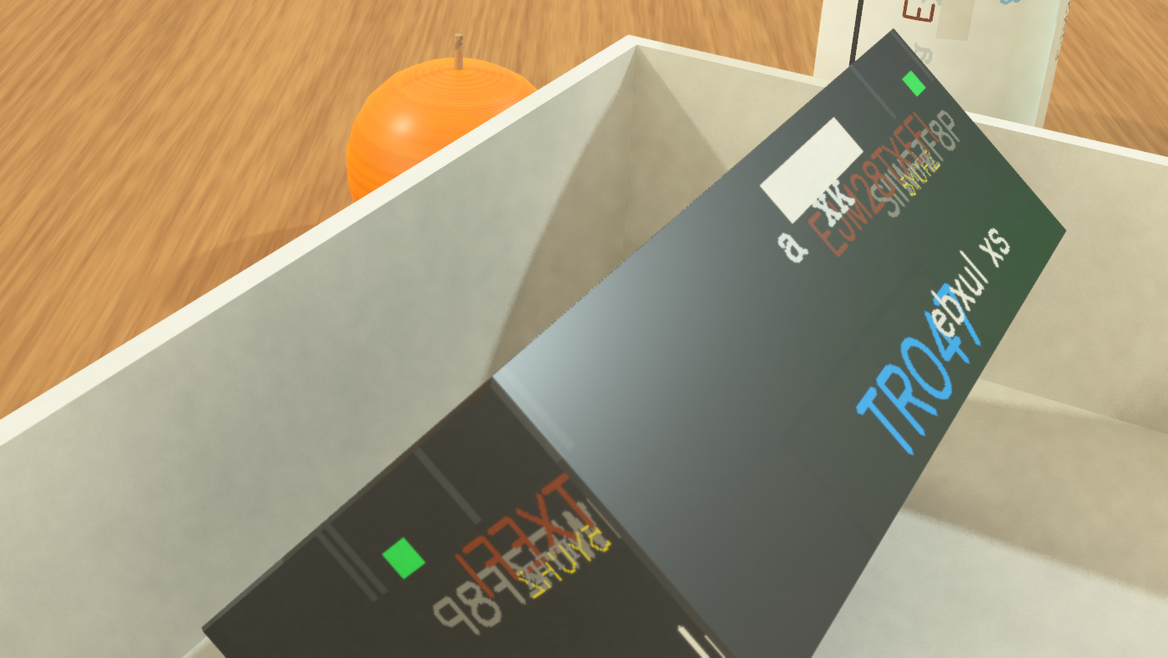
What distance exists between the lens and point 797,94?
1.303 feet

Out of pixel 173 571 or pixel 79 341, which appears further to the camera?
pixel 79 341

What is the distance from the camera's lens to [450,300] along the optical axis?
0.359 metres

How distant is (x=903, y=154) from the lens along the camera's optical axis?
0.984ft

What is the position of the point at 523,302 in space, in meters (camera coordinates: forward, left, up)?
(0.396, 0.016, 0.007)

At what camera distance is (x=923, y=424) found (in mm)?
254

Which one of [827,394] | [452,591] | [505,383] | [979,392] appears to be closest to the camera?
[505,383]

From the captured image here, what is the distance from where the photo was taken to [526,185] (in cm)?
37.8

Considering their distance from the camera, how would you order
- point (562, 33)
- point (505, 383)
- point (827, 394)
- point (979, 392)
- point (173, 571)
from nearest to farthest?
point (505, 383) < point (827, 394) < point (173, 571) < point (979, 392) < point (562, 33)

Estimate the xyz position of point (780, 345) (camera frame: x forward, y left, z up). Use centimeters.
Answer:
(24.1, -3.2, -0.3)

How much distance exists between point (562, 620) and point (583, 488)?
0.024 meters

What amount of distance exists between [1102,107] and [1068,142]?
0.247 m

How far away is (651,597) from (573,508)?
16 mm

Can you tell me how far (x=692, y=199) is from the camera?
1.401 ft

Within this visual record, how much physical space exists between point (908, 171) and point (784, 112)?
0.108 meters

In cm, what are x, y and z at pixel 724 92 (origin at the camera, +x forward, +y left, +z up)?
(40.7, -3.8, 6.5)

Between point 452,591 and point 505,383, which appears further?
point 452,591

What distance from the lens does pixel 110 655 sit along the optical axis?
0.918 ft

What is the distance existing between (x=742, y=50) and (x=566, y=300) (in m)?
0.249

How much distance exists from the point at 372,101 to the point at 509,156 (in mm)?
82

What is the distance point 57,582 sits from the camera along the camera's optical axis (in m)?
0.260

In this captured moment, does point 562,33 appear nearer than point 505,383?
No

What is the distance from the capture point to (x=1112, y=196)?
368mm
